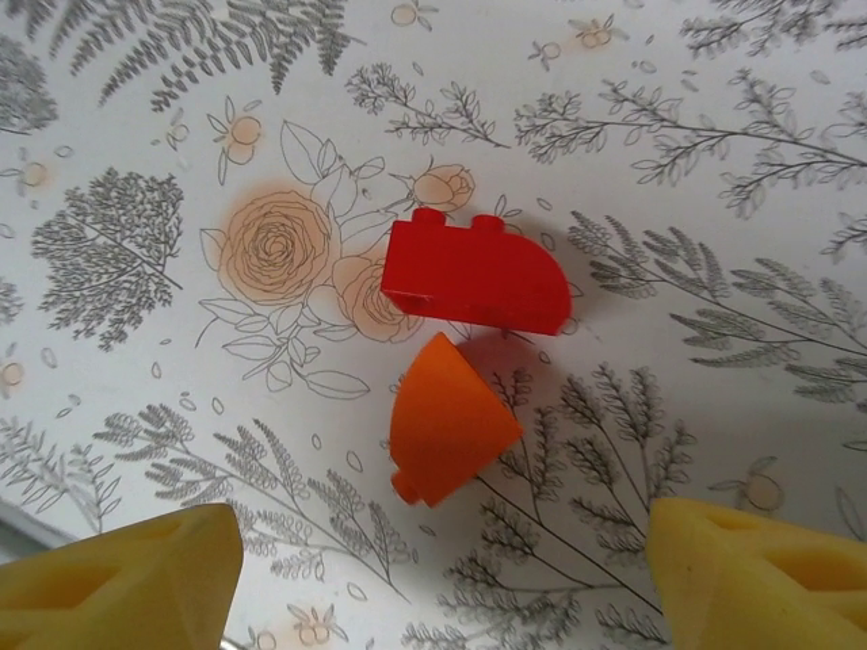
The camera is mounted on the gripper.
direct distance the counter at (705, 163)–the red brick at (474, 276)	8.6 centimeters
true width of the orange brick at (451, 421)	2.9 centimeters
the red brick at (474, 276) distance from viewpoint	13.0 centimeters
